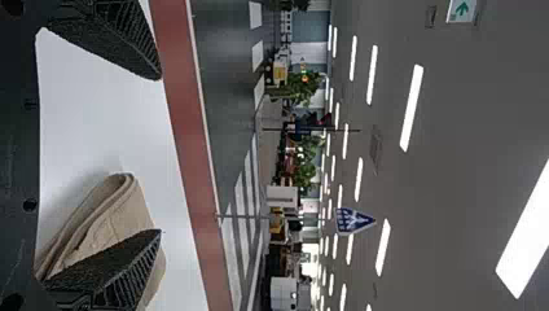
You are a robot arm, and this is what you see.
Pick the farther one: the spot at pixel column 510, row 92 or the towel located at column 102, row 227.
the spot at pixel column 510, row 92
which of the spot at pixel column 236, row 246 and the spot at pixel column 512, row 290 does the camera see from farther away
the spot at pixel column 236, row 246
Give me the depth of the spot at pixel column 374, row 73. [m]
6.03 metres
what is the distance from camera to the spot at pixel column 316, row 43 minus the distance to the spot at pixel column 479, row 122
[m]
10.80 metres
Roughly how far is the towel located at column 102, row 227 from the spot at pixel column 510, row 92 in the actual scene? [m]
2.81 metres
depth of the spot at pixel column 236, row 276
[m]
4.86 metres
